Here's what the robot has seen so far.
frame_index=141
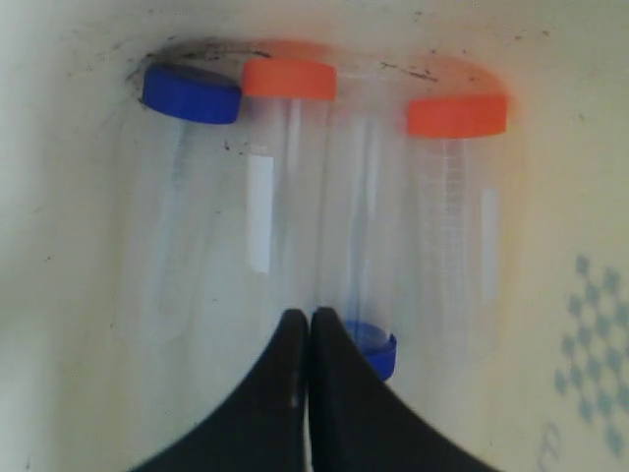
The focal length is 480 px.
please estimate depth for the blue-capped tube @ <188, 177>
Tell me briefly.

It's about 7.8 inches away.

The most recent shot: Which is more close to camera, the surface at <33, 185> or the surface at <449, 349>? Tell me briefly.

The surface at <33, 185>, by the look of it.

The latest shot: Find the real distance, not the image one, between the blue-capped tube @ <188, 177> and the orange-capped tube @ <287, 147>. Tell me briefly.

About 1.7 inches, straight-line.

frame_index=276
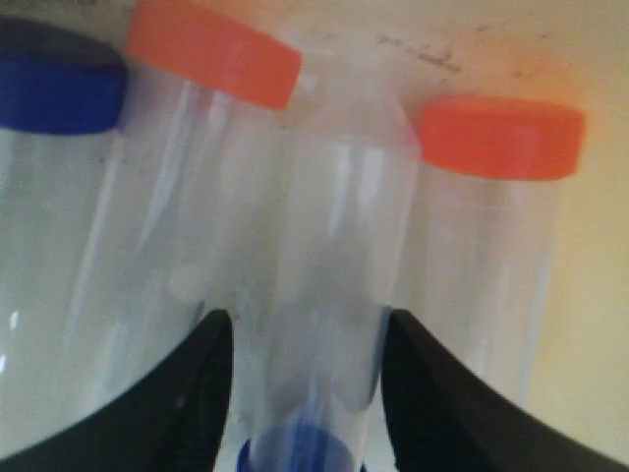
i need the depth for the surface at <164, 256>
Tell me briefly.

About 4.5 inches.

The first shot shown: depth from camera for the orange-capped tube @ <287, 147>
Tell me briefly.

Depth: 7.7 inches.

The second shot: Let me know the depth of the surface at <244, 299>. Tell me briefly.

Maybe 4.7 inches.

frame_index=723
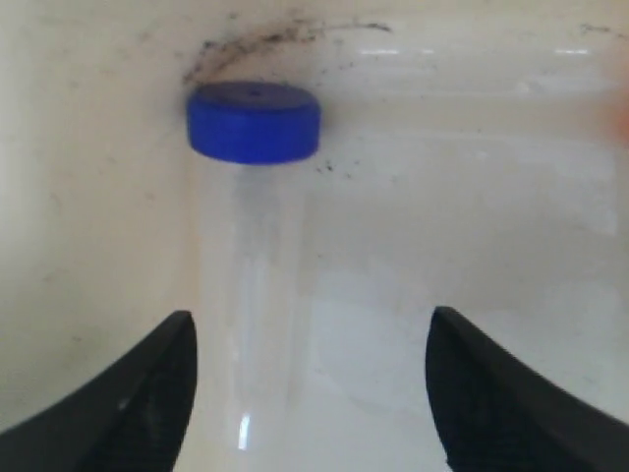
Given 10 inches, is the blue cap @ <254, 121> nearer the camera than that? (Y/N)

Y

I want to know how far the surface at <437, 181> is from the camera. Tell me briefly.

Roughly 5.2 inches from the viewpoint.

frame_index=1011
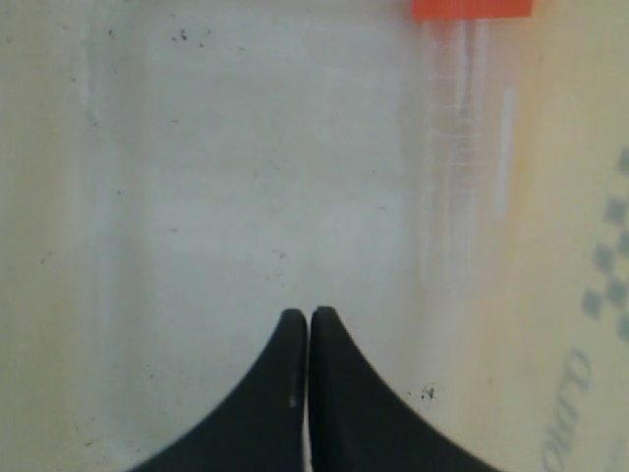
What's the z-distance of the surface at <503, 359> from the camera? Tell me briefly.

Looks like 7.0 inches.

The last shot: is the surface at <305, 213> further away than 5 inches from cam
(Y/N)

Y

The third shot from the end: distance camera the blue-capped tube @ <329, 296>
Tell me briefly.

I'd estimate 4.5 inches.

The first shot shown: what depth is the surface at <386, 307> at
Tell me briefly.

Approximately 8.3 inches.

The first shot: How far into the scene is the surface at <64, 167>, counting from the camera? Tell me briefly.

6.0 inches or so.

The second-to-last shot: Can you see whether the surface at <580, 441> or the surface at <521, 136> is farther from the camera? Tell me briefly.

That's the surface at <521, 136>.

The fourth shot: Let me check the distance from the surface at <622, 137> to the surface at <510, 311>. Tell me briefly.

Around 2.9 inches.

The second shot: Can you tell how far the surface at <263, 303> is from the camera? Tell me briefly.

Close to 4.6 inches.

